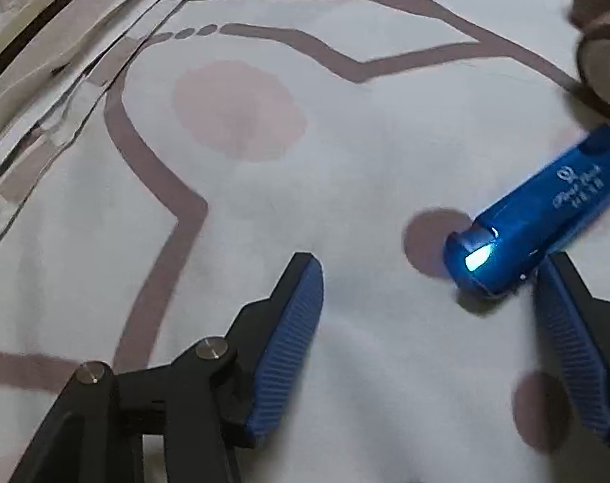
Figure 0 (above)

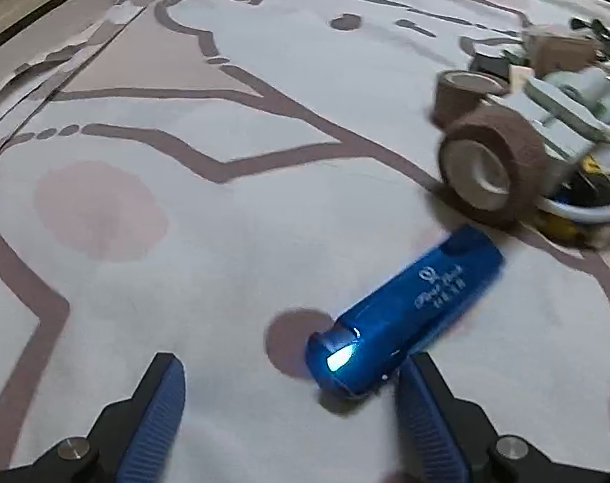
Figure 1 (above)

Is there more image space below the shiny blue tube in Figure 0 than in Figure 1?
yes
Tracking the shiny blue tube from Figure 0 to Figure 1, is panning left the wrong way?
no
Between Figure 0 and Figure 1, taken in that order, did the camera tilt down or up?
up
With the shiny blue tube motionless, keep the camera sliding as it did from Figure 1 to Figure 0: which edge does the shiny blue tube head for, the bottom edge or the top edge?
the top edge
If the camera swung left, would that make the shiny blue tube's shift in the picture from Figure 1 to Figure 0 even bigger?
yes
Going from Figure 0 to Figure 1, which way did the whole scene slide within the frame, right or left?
left
